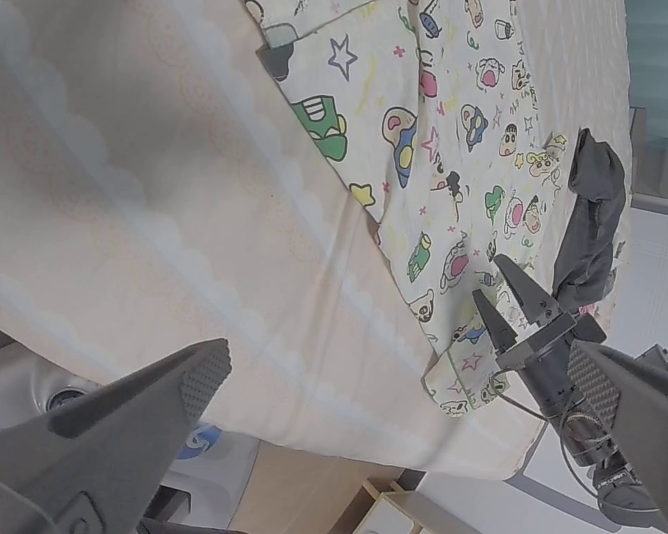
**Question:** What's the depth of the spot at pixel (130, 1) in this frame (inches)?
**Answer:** 5.0 inches

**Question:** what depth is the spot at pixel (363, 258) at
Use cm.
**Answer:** 28.8 centimetres

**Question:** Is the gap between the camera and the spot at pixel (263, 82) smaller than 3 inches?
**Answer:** no

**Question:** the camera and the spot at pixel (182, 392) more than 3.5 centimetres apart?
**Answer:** yes

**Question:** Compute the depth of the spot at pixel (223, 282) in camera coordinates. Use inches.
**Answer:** 8.6 inches

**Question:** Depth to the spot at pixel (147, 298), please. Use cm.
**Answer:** 19.3 centimetres

